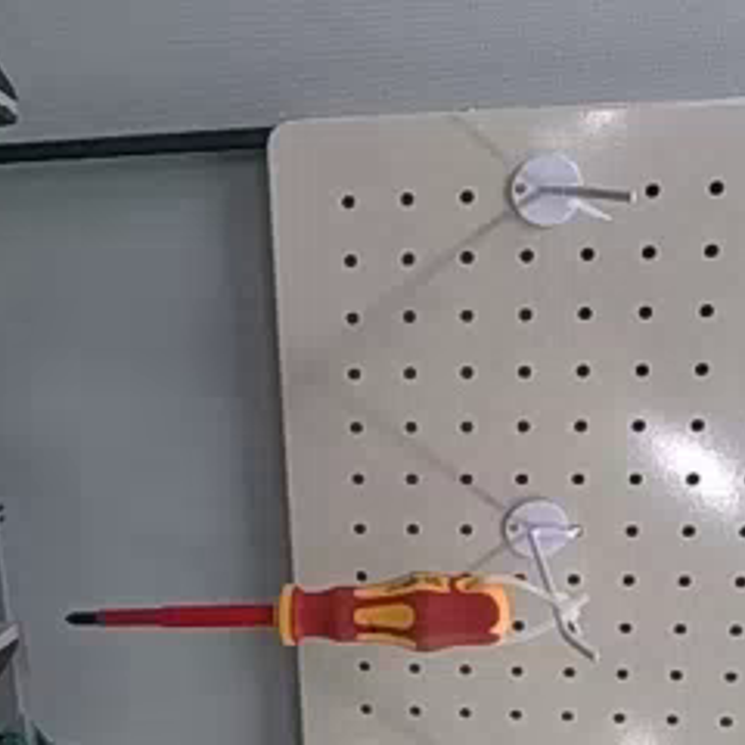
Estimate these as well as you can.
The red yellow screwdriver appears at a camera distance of 28 centimeters.
